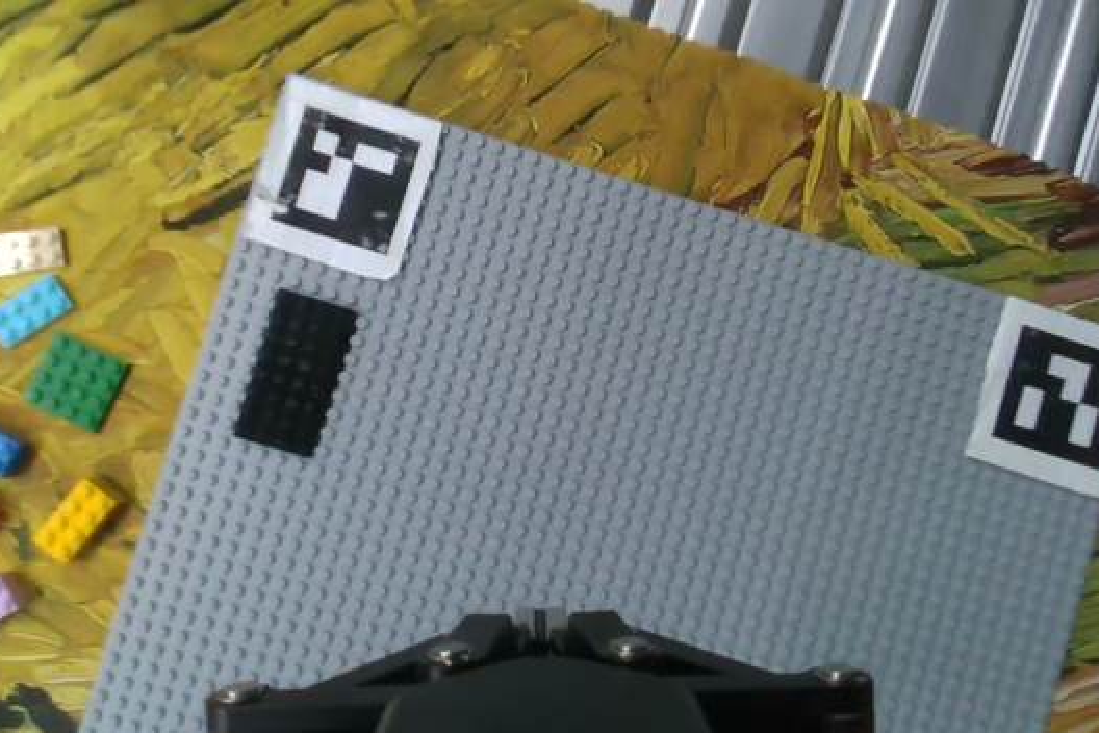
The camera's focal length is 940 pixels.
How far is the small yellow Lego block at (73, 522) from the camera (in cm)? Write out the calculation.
True size ~ 3.6 cm
Edge pixels: (48, 554), (103, 486)
Size in the image = sqrt((103 - 48)**2 + (554 - 486)**2) = 87 px
Distance from the camera = focal length * true size / size in the image = 940 * 3.6 / 87 = 38.9 cm
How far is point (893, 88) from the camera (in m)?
0.388
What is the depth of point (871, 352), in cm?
38.2
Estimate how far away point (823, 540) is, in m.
0.378
